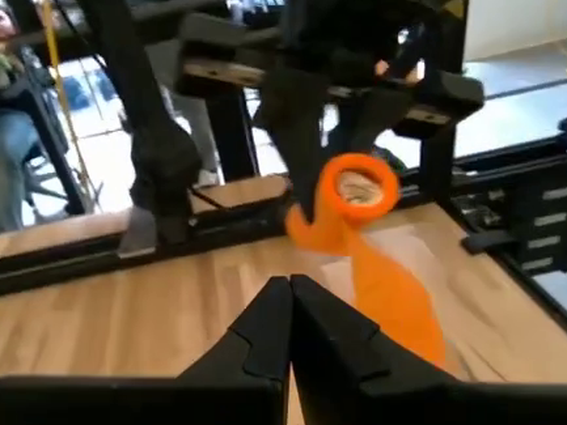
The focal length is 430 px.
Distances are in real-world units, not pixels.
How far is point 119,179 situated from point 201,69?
2442mm

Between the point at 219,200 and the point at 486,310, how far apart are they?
416 mm

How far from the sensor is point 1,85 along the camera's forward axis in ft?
5.113

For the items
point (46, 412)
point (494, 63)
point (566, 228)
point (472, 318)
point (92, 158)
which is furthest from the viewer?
point (494, 63)

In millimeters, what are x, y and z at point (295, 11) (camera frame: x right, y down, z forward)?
(6, -117, 250)

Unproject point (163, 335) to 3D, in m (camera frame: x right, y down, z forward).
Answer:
(-0.138, 0.141, 0.469)

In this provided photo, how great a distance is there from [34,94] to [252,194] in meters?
1.779

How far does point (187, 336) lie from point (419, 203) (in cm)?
37.5

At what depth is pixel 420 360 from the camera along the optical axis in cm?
6.5

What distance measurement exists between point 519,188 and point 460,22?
26.7 centimetres

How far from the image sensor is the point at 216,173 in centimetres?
99.9

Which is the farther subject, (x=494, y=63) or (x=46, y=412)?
(x=494, y=63)

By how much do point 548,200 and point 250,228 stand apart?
43.4 cm

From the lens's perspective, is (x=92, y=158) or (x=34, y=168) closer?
(x=34, y=168)

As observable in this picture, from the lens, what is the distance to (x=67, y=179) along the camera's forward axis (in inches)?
86.33

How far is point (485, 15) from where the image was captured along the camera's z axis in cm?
325.4

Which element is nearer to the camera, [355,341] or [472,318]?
[355,341]

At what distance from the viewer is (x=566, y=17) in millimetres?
3325

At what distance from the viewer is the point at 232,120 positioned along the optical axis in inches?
37.28

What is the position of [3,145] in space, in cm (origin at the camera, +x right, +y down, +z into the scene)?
(-137.0, -32.8, 193.6)

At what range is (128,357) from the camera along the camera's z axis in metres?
0.446

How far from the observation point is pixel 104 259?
58.0 cm

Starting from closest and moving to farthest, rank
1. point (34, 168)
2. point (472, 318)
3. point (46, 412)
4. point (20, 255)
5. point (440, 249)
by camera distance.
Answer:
1. point (46, 412)
2. point (472, 318)
3. point (440, 249)
4. point (20, 255)
5. point (34, 168)
